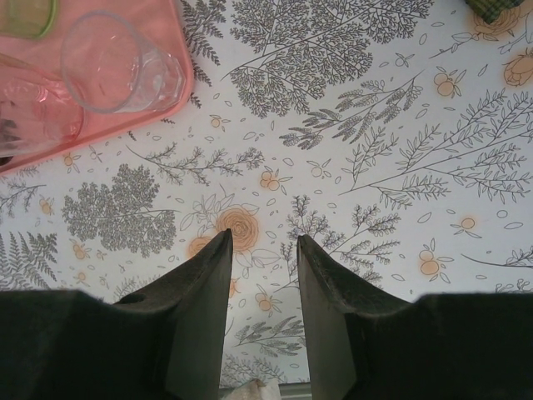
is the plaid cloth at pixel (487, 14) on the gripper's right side yes
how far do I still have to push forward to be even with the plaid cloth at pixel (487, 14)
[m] 0.134 metres in the pointing direction.
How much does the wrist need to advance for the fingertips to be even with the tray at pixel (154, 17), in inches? I'd say 8.2 inches.
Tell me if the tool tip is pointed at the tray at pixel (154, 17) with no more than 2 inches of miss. no
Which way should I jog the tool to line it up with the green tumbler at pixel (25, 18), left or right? Looks like left.
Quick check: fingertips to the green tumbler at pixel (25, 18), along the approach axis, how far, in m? Around 0.237 metres forward.
